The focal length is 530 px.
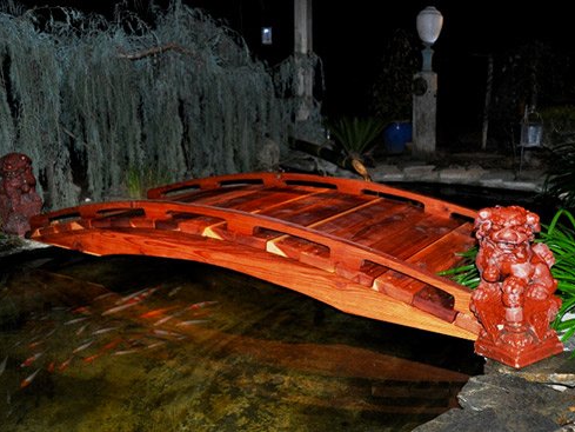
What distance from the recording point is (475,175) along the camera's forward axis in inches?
335

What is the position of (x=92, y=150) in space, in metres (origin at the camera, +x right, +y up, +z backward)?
(-2.27, 0.77, -6.18)

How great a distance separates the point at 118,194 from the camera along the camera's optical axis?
6.64m

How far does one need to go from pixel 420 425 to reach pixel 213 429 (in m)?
1.04

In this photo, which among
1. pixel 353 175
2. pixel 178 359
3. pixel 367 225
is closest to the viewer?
pixel 178 359

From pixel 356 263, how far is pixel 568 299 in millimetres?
1293

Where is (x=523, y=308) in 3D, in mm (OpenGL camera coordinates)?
(1289, -506, -2863)

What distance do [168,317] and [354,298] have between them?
1.47m

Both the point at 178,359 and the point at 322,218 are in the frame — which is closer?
the point at 178,359

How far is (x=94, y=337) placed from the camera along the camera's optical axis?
148 inches

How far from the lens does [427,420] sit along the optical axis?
269 cm

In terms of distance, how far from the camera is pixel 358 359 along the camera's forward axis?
3.35 m

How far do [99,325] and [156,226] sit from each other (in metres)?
0.93

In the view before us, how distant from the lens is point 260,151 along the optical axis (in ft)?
27.8

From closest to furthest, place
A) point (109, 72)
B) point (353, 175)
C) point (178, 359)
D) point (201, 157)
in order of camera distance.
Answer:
point (178, 359), point (109, 72), point (201, 157), point (353, 175)

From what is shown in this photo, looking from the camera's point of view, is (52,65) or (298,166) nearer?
(52,65)

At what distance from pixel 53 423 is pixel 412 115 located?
9878mm

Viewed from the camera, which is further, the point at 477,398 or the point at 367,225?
the point at 367,225

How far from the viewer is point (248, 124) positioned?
781 centimetres

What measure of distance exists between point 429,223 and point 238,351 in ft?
6.59

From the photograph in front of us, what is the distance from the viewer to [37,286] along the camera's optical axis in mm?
4641

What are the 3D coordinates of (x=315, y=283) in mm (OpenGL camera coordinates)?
(196, -464, -3650)

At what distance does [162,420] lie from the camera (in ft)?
9.24
